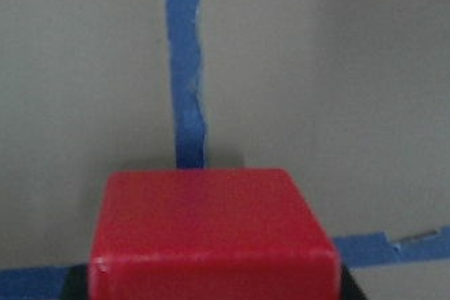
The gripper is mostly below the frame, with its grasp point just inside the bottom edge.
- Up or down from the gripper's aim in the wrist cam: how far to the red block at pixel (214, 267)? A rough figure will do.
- A correction of 22 mm up.
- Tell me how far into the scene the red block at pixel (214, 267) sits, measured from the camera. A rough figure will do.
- Estimated at 125 mm.
